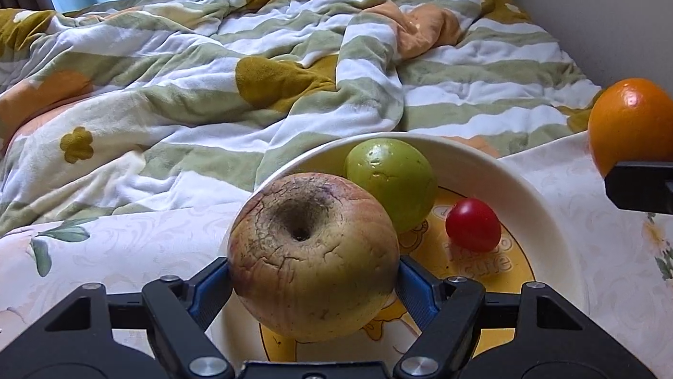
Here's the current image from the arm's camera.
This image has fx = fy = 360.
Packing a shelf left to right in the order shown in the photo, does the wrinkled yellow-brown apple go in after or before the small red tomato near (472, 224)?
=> Before
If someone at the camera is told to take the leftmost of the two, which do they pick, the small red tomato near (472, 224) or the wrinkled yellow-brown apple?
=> The wrinkled yellow-brown apple
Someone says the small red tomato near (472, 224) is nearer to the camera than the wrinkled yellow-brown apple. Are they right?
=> No
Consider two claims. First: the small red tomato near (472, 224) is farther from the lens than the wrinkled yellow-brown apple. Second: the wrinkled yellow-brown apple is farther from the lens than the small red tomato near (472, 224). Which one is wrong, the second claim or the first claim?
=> The second claim
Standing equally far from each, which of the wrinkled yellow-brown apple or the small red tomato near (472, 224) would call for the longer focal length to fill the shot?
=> The small red tomato
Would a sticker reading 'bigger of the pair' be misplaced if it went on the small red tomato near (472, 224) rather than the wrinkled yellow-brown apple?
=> Yes
